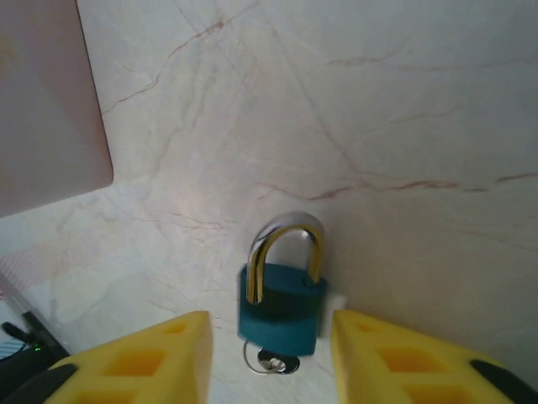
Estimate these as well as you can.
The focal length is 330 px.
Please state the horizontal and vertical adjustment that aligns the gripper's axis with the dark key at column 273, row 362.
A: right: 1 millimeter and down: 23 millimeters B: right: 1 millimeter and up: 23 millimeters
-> A
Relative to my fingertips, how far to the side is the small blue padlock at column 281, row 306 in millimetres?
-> Right: 3 millimeters
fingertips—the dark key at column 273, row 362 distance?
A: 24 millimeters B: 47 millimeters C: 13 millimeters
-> A
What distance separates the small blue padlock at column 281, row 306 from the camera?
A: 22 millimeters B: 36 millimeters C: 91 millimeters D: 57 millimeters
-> C
